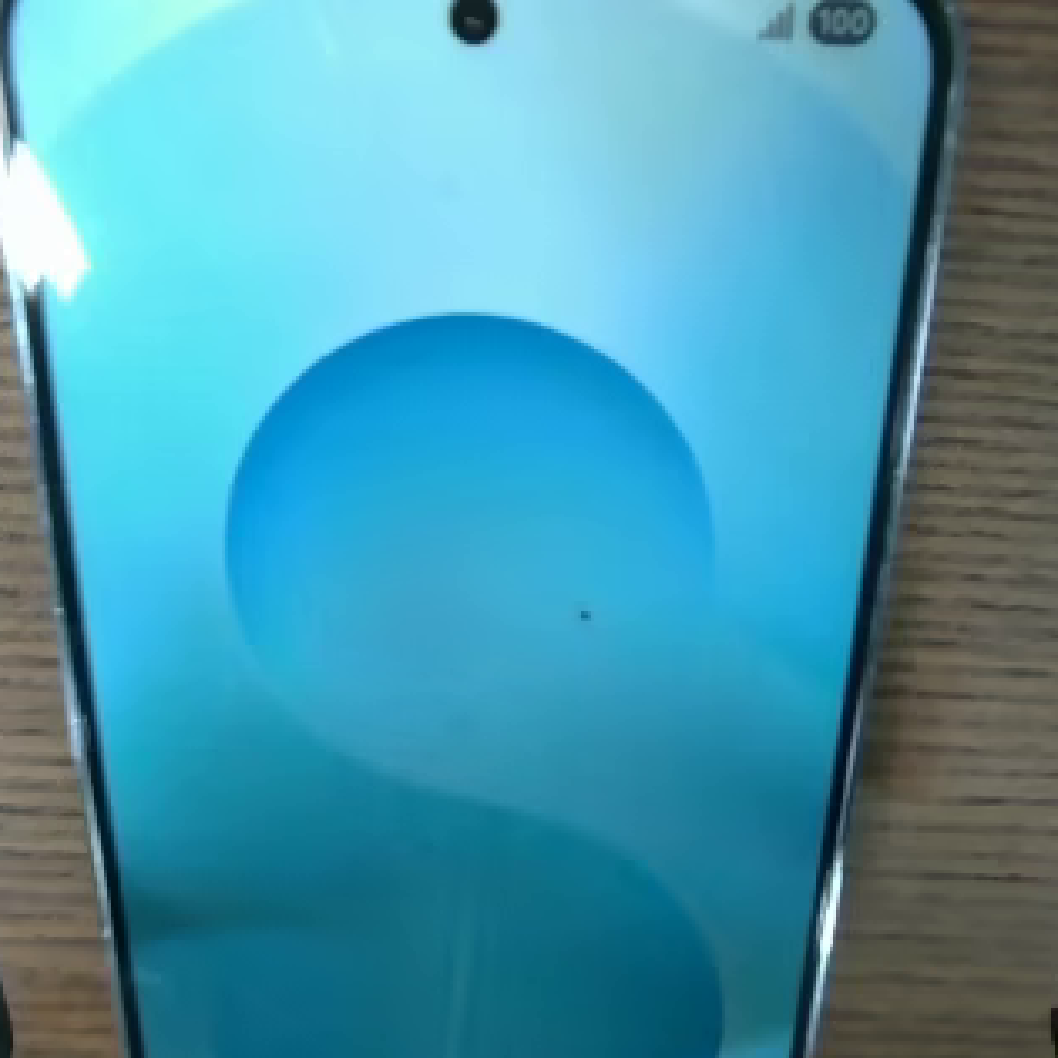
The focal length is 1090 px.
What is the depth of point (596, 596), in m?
0.096
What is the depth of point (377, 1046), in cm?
11.4
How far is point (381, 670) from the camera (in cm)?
9.8
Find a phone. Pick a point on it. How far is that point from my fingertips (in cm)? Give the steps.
Where the fingertips would meet: pixel (532, 993), depth ≈ 9.5 cm
Phone: pixel (468, 263), depth ≈ 8.5 cm
Forward = object depth − fingertip depth = 8.5 − 9.5 = -1.0 cm
Right of the fingertips ≈ -0.5 cm
Down from the fingertips ≈ -6.1 cm
Distance = √(forward² + right² + down²) = √((-1.0)² + (-0.5)² + (-6.1)²) = 6.2 cm
